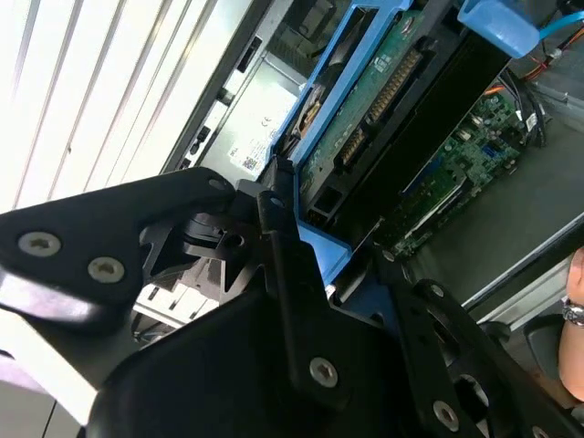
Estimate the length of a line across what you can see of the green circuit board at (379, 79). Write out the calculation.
Actual size ≈ 7.1 cm
Opposite edges: (301, 195), (422, 18)
Size in the image = √((422 - 301)² + (195 - 18)²) = 214 px
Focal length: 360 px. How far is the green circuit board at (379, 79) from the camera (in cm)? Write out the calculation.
Distance = focal length × actual size / size in the image = 360 × 7.1 / 214 = 11.9 cm
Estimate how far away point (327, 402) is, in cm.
6.0
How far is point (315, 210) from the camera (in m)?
0.131
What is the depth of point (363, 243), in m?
0.132
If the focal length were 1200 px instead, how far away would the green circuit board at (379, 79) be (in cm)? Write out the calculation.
Distance = focal length × actual size / size in the image = 1200 × 7.1 / 214 = 39.8 cm
